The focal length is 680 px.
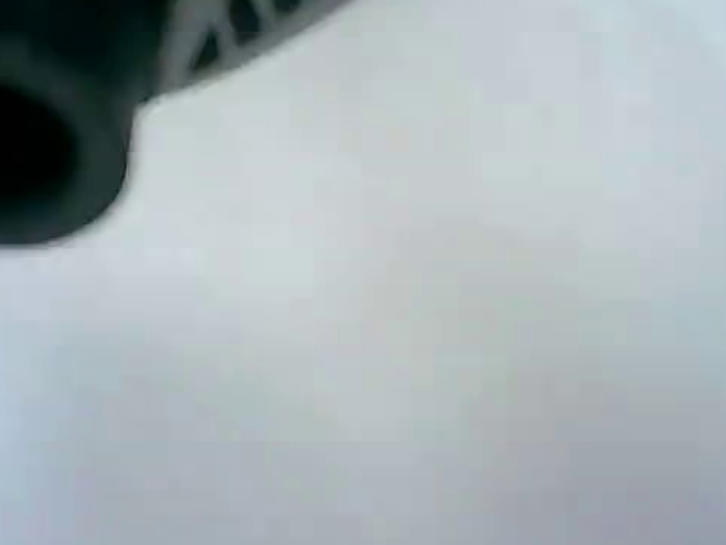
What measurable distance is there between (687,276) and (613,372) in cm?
3.5

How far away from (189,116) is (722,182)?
0.132 metres

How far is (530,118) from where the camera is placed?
16.5 cm

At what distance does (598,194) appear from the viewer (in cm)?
17.4

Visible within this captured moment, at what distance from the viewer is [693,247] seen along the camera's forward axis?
18.0cm

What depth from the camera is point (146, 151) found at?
173mm

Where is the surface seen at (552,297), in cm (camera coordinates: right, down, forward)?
(5.2, 0.7, 18.8)

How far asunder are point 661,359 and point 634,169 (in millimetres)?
59

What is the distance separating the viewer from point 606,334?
193 millimetres

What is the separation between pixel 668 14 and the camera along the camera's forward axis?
0.154 metres

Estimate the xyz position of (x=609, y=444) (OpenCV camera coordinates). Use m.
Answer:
(0.076, 0.053, 0.212)

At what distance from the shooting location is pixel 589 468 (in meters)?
0.217

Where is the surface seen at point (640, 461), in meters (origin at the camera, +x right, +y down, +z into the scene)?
(0.087, 0.059, 0.215)

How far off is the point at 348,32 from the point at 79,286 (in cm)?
10.3

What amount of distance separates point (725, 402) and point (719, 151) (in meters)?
0.079

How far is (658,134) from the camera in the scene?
16.6 centimetres

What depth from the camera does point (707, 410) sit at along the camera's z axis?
8.04 inches
